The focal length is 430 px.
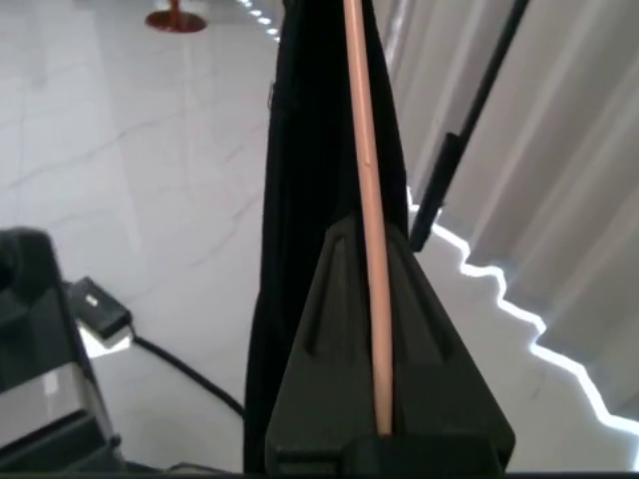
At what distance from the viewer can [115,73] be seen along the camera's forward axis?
2159 mm

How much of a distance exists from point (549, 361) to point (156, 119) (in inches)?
71.71

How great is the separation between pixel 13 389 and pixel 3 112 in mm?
1911

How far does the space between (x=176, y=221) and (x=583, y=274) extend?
1340mm

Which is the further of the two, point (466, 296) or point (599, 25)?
point (466, 296)

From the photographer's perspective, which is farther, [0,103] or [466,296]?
[0,103]

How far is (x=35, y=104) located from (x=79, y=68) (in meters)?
0.386

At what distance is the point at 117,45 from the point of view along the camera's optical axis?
7.812 ft

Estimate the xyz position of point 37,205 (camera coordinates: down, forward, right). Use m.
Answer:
(-0.116, 1.462, -0.962)

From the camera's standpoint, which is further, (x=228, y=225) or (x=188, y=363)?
(x=228, y=225)

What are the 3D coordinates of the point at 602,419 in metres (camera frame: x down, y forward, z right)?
(0.510, 1.185, 0.800)

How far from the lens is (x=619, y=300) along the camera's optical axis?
1197 millimetres

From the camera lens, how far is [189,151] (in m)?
1.800

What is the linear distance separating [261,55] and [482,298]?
1.887 m

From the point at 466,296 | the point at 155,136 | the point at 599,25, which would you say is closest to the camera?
the point at 599,25

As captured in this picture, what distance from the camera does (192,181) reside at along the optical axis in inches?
65.92

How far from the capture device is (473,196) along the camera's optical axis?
160.8 centimetres

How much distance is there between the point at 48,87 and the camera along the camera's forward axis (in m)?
1.997

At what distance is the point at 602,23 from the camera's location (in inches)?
40.06

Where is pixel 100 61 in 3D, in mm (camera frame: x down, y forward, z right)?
(-927, 2225, -1141)

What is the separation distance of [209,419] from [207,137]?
1241 millimetres

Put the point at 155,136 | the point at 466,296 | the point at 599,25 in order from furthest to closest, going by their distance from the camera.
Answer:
the point at 155,136, the point at 466,296, the point at 599,25

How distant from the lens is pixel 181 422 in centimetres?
103.4
